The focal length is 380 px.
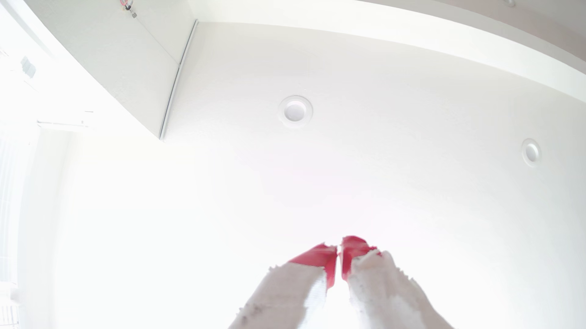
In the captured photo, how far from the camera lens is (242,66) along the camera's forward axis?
71.3 cm

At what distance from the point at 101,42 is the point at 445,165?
633mm

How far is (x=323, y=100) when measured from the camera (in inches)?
27.15

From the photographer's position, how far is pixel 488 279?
23.91 inches

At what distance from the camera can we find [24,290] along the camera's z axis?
534 millimetres

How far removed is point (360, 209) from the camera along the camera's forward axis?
0.641 metres

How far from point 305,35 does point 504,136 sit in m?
0.457

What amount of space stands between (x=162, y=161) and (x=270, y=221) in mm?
238

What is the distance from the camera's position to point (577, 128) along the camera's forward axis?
0.680m

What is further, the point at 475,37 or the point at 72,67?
the point at 475,37

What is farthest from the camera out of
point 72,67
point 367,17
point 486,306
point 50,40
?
point 367,17

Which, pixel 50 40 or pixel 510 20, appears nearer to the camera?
pixel 50 40

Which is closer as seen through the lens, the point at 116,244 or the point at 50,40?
the point at 50,40

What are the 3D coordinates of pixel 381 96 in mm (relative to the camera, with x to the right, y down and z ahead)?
(138, -144, 690)

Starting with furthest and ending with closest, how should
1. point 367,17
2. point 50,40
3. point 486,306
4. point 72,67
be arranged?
point 367,17, point 486,306, point 72,67, point 50,40

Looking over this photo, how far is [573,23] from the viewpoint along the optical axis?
71.1 cm

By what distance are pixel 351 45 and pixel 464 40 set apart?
0.237m

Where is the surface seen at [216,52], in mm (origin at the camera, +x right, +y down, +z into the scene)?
(-188, -247, 724)

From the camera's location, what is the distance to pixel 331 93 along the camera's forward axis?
69.2 cm

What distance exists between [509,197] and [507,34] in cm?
33.7

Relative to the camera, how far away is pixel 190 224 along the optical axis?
2.104 ft

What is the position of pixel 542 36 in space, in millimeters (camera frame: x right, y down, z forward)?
(589, -343, 701)

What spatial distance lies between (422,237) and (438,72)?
33.4 cm
